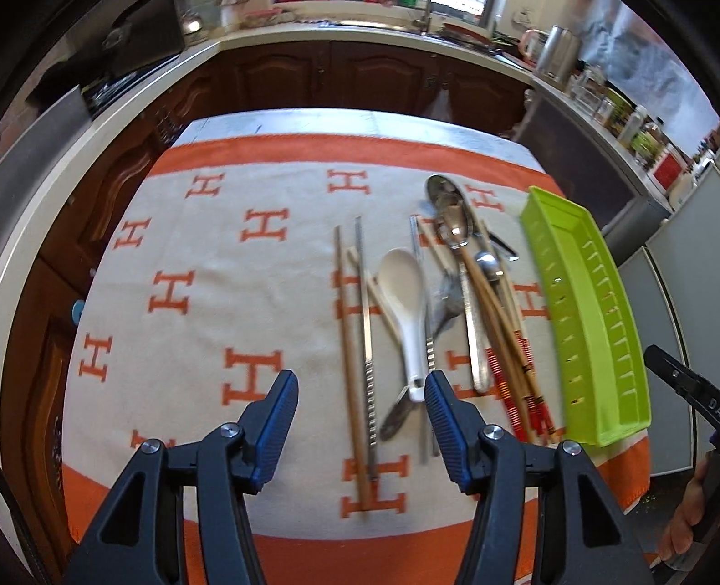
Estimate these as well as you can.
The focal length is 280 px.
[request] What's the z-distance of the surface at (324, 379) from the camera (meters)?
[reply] ~0.198 meters
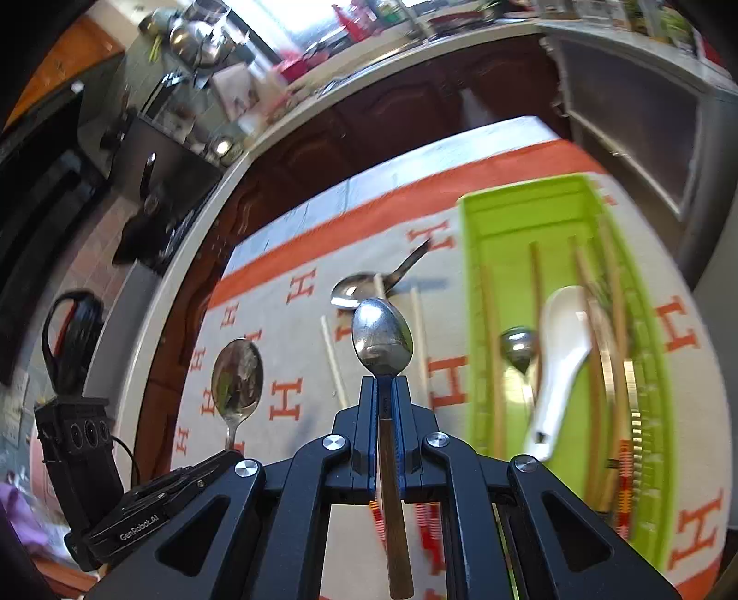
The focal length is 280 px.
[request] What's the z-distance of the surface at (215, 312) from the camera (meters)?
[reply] ~0.472 meters
